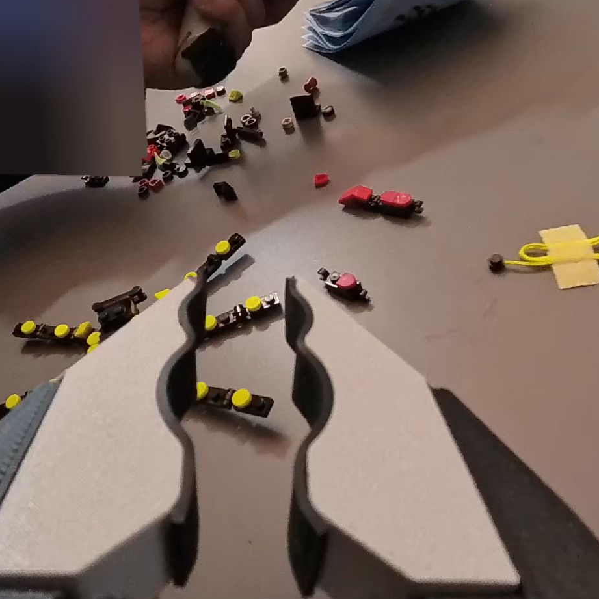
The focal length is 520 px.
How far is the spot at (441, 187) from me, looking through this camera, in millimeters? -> Approximately 283 mm.
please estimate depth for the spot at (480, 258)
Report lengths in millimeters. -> It's roughly 245 mm from the lens.
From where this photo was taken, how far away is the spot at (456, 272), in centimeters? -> Looks like 24 cm.
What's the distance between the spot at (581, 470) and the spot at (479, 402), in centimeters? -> Just about 4 cm.
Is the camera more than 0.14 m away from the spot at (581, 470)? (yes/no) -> Yes.
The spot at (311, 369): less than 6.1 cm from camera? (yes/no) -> No.
